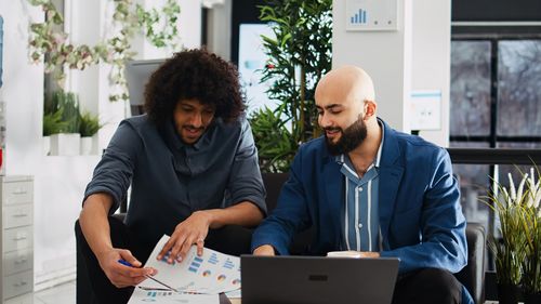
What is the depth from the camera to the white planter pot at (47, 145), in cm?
631.6
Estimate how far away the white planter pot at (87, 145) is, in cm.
672.3
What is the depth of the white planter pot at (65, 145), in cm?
639.1
